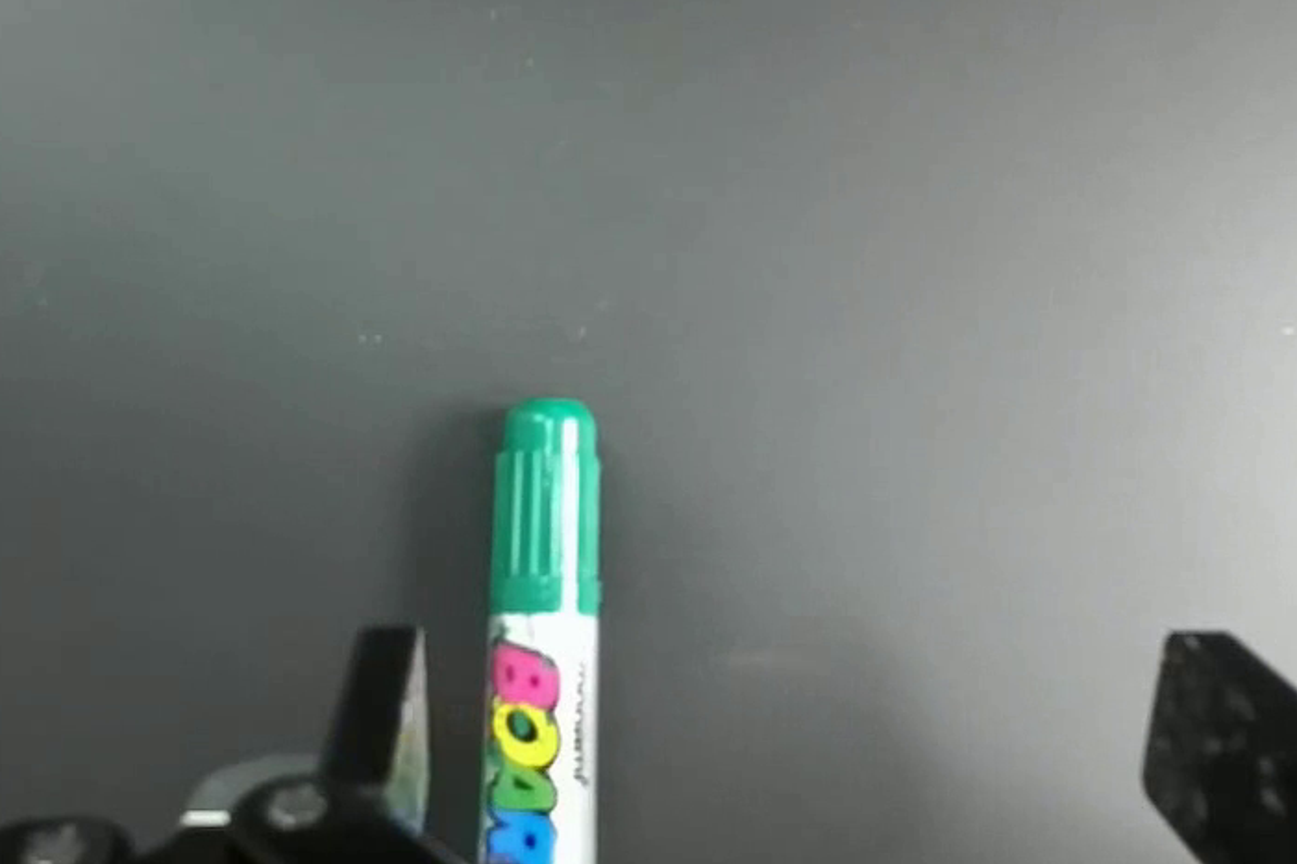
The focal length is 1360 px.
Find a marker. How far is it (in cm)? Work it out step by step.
Location: (539, 839)
Endpoints: (490, 653), (597, 655)
Apparent span = sqrt((597 - 490)^2 + (655 - 653)^2) = 107 px
Physical span ≈ 1.6 cm
Distance = focal length * physical span / apparent span = 1360 * 1.6 / 107 = 20.3 cm
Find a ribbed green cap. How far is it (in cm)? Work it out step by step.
Location: (546, 469)
Endpoints: (545, 398), (545, 611)
Apparent span = 611 - 398 = 213 px
Physical span ≈ 3.3 cm
Distance = focal length * physical span / apparent span = 1360 * 3.3 / 213 = 21.1 cm
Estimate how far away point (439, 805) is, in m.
0.219
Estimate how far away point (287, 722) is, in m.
0.219
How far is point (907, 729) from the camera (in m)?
0.224
